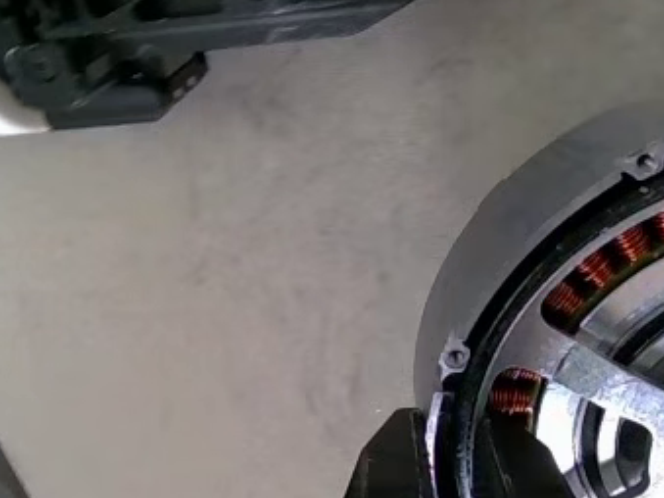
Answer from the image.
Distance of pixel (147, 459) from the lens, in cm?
19.4 cm

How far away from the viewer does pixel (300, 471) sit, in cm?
17.9 cm

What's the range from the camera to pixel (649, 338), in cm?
9.1 cm

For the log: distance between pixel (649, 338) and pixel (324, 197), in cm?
10.7 cm

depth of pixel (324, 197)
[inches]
7.4 in

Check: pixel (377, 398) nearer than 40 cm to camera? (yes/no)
yes

